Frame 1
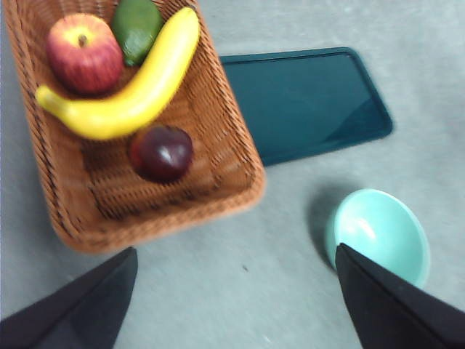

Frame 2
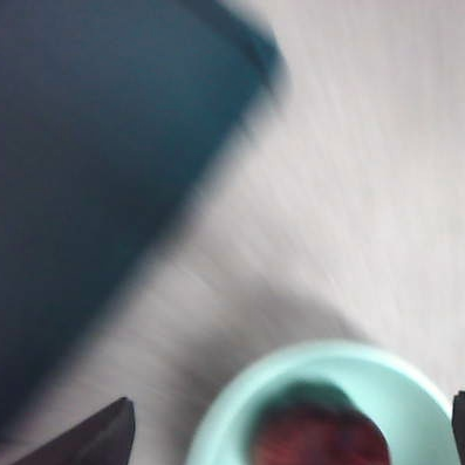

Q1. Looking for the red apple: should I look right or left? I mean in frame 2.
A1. right

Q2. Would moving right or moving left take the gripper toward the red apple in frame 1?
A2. left

